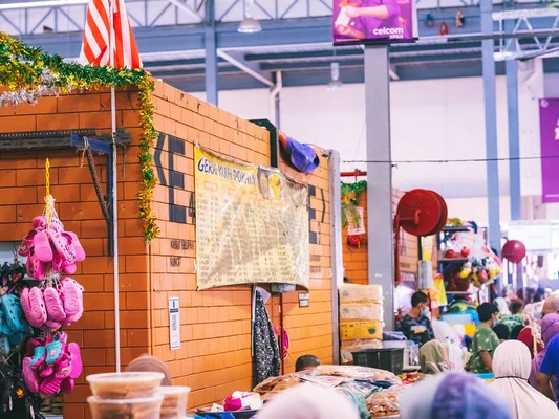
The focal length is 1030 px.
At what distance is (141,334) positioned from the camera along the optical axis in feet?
21.8

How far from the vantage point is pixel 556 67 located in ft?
98.8

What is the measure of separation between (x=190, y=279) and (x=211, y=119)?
136 centimetres

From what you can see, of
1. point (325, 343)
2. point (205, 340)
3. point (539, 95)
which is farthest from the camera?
point (539, 95)

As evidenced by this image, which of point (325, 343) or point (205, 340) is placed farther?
point (325, 343)

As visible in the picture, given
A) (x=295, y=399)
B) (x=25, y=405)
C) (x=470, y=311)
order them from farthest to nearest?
(x=470, y=311) → (x=25, y=405) → (x=295, y=399)

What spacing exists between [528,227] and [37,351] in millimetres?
18338

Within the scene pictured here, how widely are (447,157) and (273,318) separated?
21.2m

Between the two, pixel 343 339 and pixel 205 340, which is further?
pixel 343 339

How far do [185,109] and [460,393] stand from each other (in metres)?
5.25

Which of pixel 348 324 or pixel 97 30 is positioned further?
pixel 348 324

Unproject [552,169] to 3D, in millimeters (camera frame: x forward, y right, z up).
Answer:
(25362, 6670, 988)

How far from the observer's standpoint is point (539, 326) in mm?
10291

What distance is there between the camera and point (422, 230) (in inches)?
561

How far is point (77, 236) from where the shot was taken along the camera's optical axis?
6.77 meters

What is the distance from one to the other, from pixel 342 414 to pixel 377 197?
10596 millimetres

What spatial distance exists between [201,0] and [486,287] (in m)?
9.22

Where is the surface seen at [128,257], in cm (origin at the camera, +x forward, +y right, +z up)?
(672, -98, -31)

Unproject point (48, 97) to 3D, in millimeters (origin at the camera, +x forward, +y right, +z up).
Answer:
(6802, -1521, 736)

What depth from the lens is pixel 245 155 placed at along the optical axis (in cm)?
884

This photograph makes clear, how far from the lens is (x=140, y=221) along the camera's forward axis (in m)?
6.74

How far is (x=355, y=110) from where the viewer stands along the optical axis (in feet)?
99.7

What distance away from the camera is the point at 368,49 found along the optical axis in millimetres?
12824
